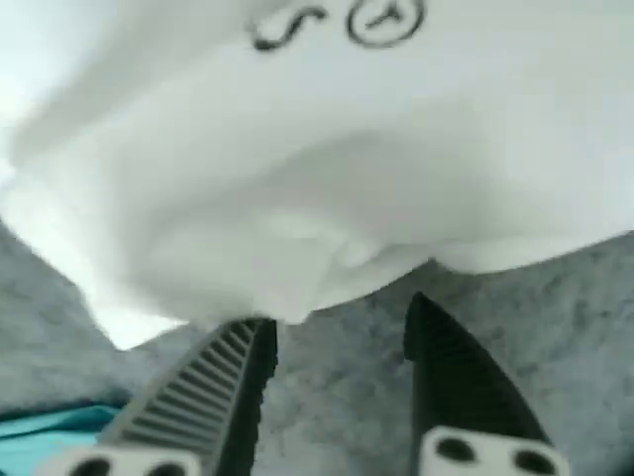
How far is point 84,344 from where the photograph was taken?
15.2 cm

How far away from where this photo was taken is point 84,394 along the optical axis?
166mm

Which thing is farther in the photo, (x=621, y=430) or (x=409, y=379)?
(x=621, y=430)

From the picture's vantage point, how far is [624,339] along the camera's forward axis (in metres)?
0.178

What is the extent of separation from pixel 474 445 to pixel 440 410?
0.016 m

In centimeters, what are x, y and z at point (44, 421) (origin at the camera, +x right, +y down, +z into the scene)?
(-10.1, 6.8, 16.6)

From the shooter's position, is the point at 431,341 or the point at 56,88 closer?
the point at 56,88

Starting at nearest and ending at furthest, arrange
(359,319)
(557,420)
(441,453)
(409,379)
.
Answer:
1. (441,453)
2. (359,319)
3. (409,379)
4. (557,420)

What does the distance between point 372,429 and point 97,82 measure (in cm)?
16.9

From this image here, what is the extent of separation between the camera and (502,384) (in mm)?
108

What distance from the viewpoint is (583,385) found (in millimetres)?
193

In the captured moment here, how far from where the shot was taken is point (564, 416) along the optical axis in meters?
0.205

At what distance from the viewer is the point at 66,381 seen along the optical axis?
16.2 cm

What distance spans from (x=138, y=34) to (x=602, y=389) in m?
0.221

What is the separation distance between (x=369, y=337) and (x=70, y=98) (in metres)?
0.119

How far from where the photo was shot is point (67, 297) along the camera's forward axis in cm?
14.0

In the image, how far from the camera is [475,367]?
11.5 cm

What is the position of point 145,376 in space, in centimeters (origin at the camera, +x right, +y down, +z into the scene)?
(-6.2, 5.0, 16.4)

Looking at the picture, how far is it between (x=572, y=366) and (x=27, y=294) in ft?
0.665

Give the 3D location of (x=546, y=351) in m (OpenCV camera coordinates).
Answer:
(0.091, 0.044, 0.177)

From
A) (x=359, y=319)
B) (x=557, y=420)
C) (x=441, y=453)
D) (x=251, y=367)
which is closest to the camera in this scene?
(x=441, y=453)

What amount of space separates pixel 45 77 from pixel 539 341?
181 mm

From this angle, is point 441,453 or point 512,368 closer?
point 441,453
